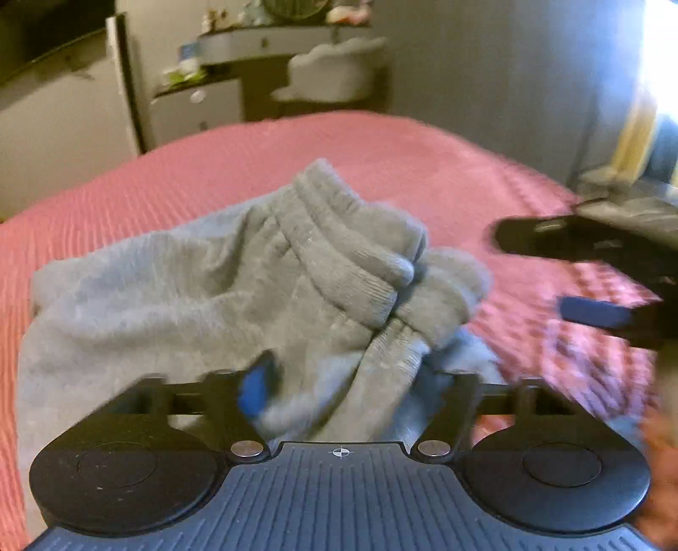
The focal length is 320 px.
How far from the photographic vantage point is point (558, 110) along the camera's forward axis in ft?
2.725

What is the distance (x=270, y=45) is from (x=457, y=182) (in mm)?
1432

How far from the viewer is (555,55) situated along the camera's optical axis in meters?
0.719

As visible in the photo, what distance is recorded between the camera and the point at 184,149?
514 mm

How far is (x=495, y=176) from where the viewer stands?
0.453 metres

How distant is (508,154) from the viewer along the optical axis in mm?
1113

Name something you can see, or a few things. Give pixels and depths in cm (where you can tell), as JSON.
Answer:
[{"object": "pink bedspread", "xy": [381, 160], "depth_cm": 46.8}, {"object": "white chair", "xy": [334, 71], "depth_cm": 127.4}, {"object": "dresser", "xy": [195, 110], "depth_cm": 127.9}, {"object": "bright window", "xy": [660, 63]}]

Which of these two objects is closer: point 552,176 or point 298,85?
point 552,176

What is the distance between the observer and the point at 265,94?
4.745 feet

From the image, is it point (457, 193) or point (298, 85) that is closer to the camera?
point (457, 193)

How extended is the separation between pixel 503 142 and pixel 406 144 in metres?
0.878

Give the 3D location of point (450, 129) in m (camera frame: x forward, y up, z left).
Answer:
(1.328, 0.708, -0.536)

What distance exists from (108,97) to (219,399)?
1997mm

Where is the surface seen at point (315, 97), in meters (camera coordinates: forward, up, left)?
(1.389, 0.897, 0.116)

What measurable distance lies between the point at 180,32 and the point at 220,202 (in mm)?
1714

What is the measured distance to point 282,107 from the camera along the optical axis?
1527 millimetres

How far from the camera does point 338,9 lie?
147.3 centimetres

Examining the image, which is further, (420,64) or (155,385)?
(420,64)
